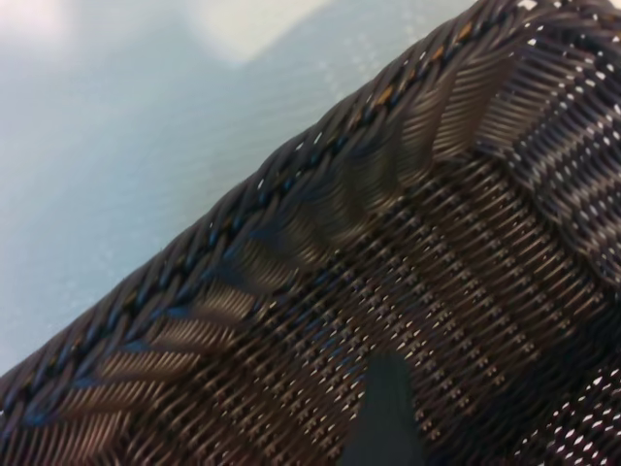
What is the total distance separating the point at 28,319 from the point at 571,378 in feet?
0.947

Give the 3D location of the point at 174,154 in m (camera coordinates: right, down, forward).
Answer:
(-0.076, -0.035, 0.269)

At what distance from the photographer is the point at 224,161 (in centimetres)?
26.9

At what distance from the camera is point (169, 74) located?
26.8 centimetres

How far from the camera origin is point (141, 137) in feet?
0.880

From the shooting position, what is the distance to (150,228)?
269 mm

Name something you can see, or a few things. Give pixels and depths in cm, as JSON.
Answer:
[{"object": "basket", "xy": [408, 244], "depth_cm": 26.1}]

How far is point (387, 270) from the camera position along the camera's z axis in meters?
0.261

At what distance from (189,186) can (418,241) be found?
12.5 centimetres

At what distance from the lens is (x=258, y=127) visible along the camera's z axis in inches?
10.62

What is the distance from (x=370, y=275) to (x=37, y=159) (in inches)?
7.30

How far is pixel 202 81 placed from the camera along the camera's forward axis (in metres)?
0.268

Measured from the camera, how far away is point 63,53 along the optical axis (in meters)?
0.266

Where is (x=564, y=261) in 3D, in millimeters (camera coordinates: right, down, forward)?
(130, 22, 266)

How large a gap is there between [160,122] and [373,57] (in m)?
0.119
